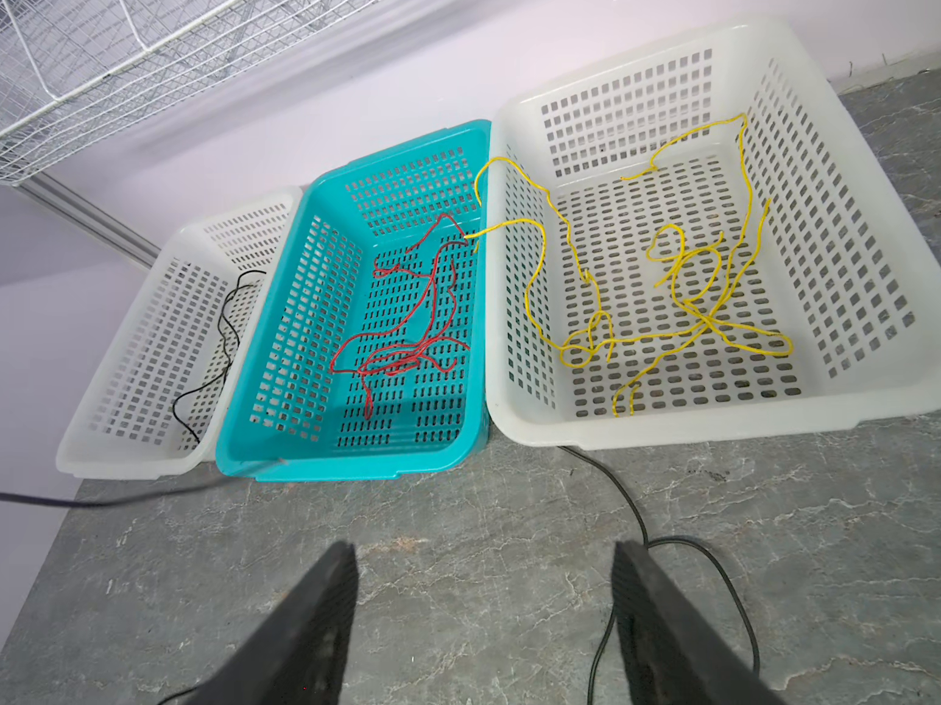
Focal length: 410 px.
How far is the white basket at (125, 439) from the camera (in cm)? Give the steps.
Real size ≈ 36.0 cm
Opposite edges: (126, 478), (215, 216)
Size in pixels = √((215 − 126)² + (478 − 216)²) = 277 px
Distance = focal length × real size ÷ size in pixels = 410 × 36.0 ÷ 277 = 53.3 cm
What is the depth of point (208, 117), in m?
0.545
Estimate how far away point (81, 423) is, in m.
0.491
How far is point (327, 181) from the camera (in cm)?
51.4
